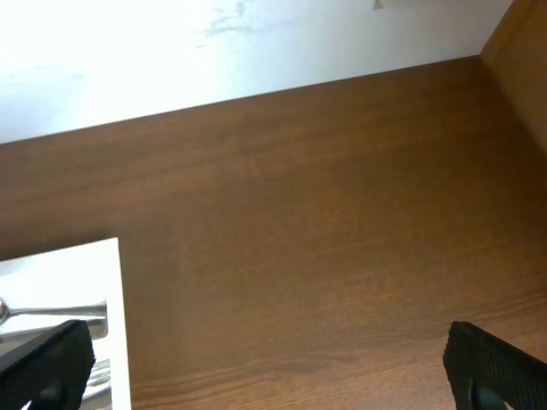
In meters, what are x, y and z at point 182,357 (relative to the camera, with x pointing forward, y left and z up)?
(0.433, 0.107, -0.180)

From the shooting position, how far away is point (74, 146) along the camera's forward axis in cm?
55.9

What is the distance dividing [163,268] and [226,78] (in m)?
0.294

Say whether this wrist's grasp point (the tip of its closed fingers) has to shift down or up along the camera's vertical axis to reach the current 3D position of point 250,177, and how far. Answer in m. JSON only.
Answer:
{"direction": "up", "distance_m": 0.075}

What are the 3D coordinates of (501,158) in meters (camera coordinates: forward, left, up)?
(0.560, -0.343, 0.070)

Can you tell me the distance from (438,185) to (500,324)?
7.78 inches

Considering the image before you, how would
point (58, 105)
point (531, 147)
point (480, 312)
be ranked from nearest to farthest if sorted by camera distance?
point (480, 312) < point (58, 105) < point (531, 147)

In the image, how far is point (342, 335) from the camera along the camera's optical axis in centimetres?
44.8

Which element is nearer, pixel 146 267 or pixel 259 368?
pixel 259 368

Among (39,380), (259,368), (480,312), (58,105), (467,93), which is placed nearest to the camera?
(39,380)

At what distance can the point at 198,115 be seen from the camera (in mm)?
587

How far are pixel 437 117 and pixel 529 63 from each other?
0.503 feet

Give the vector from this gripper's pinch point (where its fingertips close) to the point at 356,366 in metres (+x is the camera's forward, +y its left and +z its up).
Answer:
(0.338, -0.099, -0.154)

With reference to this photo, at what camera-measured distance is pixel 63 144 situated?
561mm

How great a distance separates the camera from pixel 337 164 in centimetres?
55.1

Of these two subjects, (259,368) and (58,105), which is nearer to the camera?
(259,368)

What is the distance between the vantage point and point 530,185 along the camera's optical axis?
54.2 centimetres

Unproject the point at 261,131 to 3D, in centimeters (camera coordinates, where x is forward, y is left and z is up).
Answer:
(57.5, 1.9, 11.4)

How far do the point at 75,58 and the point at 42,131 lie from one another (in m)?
0.162

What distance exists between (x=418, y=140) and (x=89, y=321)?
52.5cm

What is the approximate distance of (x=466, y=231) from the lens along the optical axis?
20.00 inches

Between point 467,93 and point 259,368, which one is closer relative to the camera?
point 259,368

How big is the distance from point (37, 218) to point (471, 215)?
606 millimetres

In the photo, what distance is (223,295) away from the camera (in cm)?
46.5

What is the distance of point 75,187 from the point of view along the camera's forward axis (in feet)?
1.735

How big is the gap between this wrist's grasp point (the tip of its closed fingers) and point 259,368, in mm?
369

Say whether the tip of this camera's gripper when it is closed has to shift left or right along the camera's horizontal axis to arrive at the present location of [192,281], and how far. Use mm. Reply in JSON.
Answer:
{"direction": "left", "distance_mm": 102}
